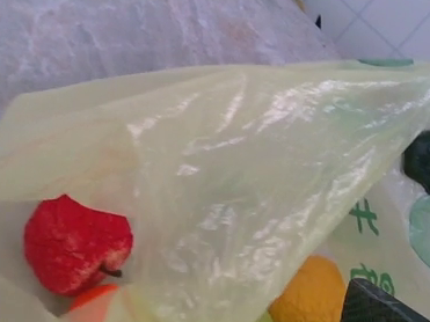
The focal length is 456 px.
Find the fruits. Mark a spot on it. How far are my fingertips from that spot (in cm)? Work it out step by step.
Where the fingertips would meet: at (168, 305), depth ≈ 9.6 cm
Fruits: at (77, 242), depth ≈ 26.6 cm
Ahead = object depth − fingertip depth = 26.6 − 9.6 = 17.0 cm
Right of the fingertips ≈ -5.1 cm
Down from the fingertips ≈ 2.2 cm
Distance = √(ahead² + right² + down²) = √(17.0² + (-5.1)² + 2.2²) = 17.9 cm
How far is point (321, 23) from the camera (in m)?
0.708
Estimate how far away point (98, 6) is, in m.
0.498
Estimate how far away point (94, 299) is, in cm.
25.4
